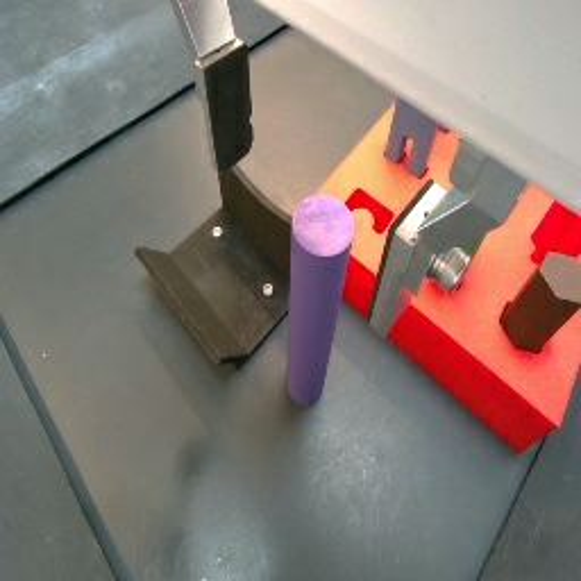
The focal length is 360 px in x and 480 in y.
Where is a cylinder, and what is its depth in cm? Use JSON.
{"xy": [323, 228], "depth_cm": 17.9}
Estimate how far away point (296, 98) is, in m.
0.477
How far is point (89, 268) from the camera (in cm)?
35.4
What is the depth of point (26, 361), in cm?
31.0
